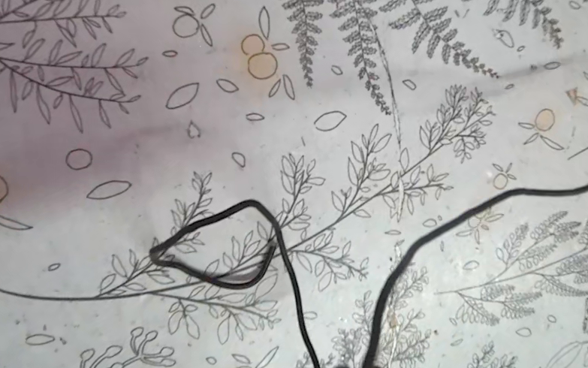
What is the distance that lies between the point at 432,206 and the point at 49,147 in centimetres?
11.6

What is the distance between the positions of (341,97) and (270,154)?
0.03 meters

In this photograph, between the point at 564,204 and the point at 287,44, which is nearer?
the point at 287,44

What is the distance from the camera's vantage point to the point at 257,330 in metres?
0.17

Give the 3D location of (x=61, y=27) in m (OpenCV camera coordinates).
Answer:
(-0.060, -0.040, 0.139)

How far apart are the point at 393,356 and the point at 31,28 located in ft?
0.48

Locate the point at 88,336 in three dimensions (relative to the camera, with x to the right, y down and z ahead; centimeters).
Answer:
(-5.6, 3.8, 16.0)

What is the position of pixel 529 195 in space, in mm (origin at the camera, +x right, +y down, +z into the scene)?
(86, 4, 177)

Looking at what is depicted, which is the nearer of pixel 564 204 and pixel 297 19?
pixel 297 19

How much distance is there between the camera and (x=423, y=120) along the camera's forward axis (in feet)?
0.54

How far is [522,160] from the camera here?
17.4 cm

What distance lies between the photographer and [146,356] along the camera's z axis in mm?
165

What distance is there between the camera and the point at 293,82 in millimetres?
153

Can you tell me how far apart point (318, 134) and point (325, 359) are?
0.07m

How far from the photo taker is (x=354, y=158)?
6.37 inches

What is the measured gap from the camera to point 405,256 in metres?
0.17

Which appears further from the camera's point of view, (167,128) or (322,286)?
(322,286)

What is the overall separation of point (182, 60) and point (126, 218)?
4.4cm

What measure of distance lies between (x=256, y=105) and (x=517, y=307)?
0.12 metres

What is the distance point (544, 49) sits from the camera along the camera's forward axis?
16.5 centimetres

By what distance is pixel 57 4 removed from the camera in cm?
13.7
